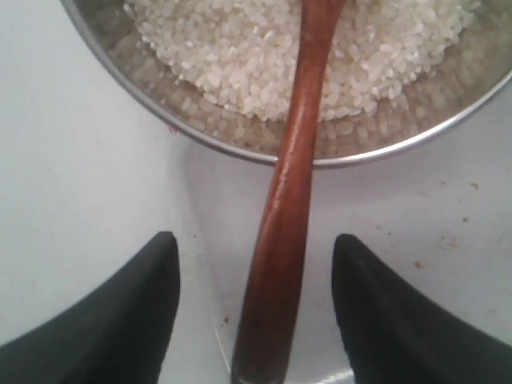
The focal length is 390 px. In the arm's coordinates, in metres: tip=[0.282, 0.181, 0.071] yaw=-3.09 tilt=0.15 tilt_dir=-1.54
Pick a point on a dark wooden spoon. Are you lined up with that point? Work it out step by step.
Dark wooden spoon: at (273, 291)
Where the gripper would land: (253, 277)
Offset right in the image ≈ 0.005 m
Offset up in the image ≈ 0.006 m, ignoring height (the point only appears below the landing spot because of the viewpoint)
Image right, in the arm's axes = (cos(yaw), sin(yaw)) = (cos(-3.09), sin(-3.09)) = (-0.999, -0.052)
Image up, in the arm's axes = (-sin(yaw), cos(yaw)) = (0.052, -0.999)
Move = offset right × image right + offset up × image up = 0.005 × (-0.999, -0.052) + 0.006 × (0.052, -0.999) = (-0.005, -0.006) m
Target = tip + move = (0.282, 0.181) + (-0.005, -0.006) = (0.277, 0.175) m
Length of the move = √((-0.005)² + (-0.006)²) = 0.008 m
Lined up (within 0.02 m)? 0.008 < 0.02, so yes
